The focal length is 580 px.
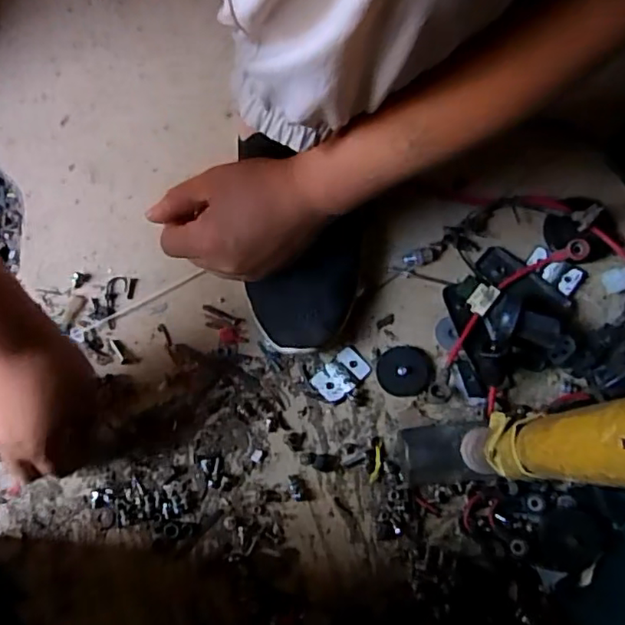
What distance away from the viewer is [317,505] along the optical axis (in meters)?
0.460

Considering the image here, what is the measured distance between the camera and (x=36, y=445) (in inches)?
14.69

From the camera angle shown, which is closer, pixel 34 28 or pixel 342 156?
pixel 342 156

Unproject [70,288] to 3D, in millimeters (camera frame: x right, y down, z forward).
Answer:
(-205, -20, 485)

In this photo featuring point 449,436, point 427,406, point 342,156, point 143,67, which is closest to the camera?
point 342,156

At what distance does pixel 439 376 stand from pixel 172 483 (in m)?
0.228

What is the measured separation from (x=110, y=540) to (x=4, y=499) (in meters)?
0.090

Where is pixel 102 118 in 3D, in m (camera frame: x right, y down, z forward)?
(-0.190, -0.175, 0.518)

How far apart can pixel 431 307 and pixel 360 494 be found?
0.164 m

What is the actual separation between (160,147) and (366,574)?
39.5 cm

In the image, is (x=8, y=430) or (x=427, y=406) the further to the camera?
(x=427, y=406)

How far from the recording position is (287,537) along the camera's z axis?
1.485ft

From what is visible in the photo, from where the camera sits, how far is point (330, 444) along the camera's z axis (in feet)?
1.546

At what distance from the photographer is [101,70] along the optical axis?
528 millimetres

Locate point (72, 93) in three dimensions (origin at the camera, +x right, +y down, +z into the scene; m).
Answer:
(-0.219, -0.200, 0.523)

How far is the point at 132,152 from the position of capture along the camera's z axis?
51.2 cm

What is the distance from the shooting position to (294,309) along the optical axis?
0.452 m

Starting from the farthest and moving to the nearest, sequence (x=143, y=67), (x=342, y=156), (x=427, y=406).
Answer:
(x=143, y=67) > (x=427, y=406) > (x=342, y=156)

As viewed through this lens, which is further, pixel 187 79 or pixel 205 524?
pixel 187 79

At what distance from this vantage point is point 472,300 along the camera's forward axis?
19.29 inches

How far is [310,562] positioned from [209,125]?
38.1 cm

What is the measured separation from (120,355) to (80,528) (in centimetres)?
13.7

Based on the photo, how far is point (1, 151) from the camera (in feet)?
1.677
